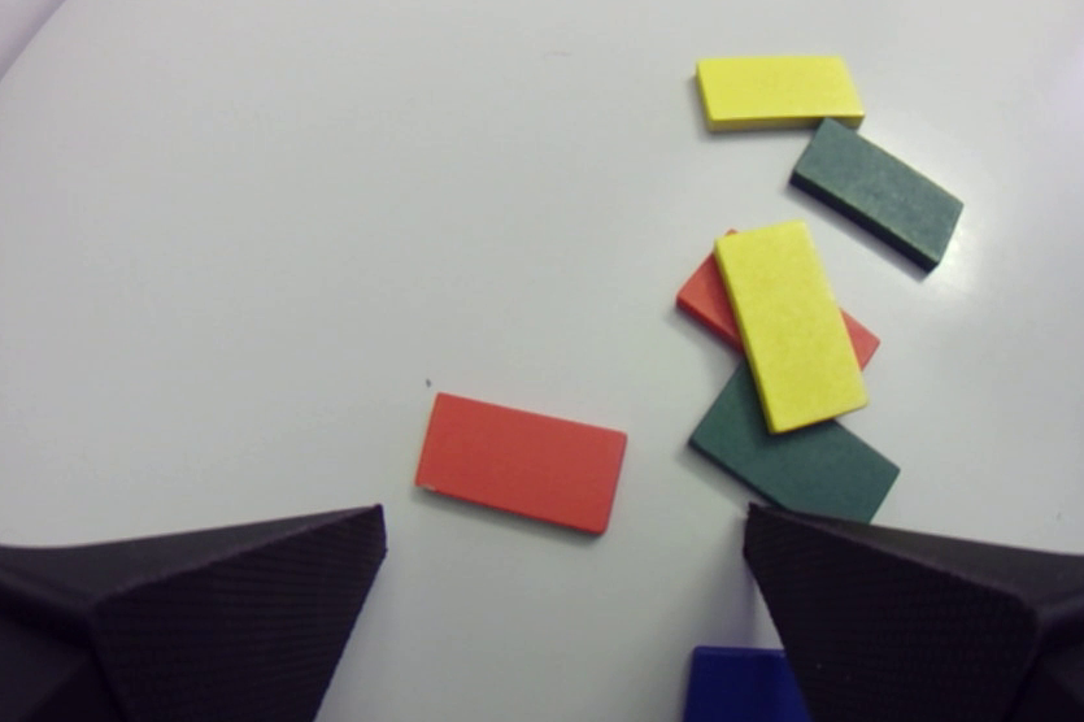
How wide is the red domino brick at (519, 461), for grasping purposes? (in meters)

0.021 m.

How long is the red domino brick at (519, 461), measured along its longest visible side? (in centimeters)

4.2 cm.

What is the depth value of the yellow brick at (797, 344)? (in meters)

0.110 m.

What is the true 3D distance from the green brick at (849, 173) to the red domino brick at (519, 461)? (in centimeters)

10.1 cm.

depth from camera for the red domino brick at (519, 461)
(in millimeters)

120 mm.

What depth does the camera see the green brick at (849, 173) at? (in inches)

4.9 in.

